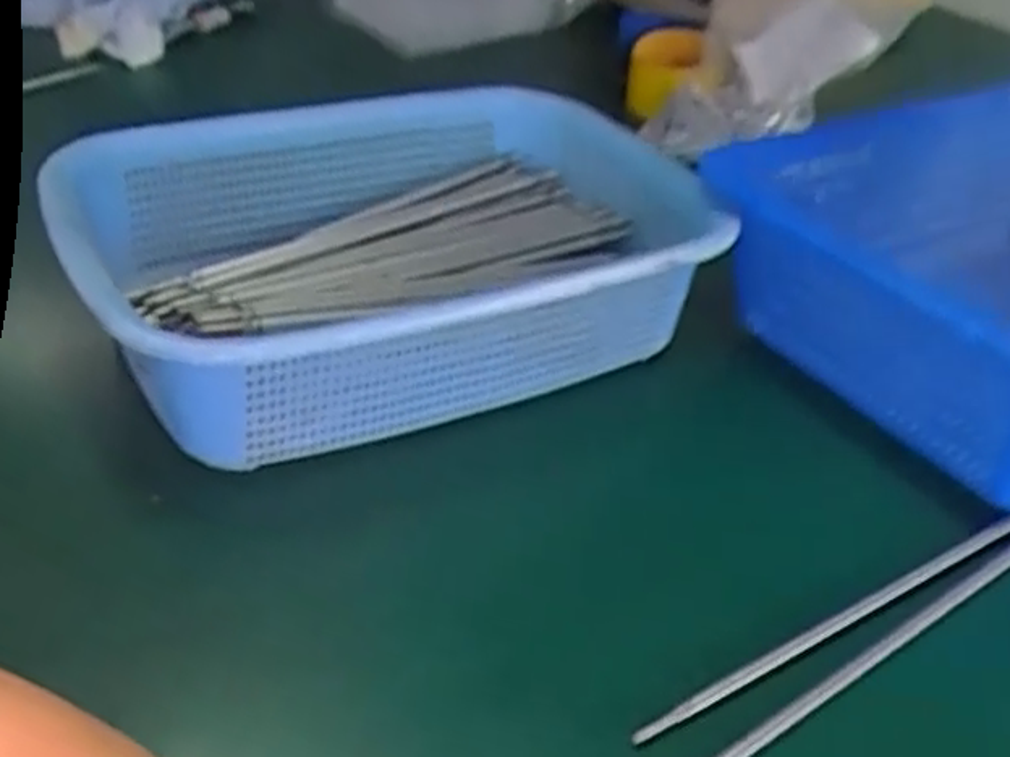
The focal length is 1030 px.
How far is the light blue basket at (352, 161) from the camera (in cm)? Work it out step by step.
Edge pixels: (97, 321), (700, 183)
Actual size ≈ 33.3 cm
Size in the image = √((700 - 97)² + (321 - 183)²) = 619 px
Depth = focal length · actual size / size in the image = 1030 · 33.3 / 619 = 55.4 cm
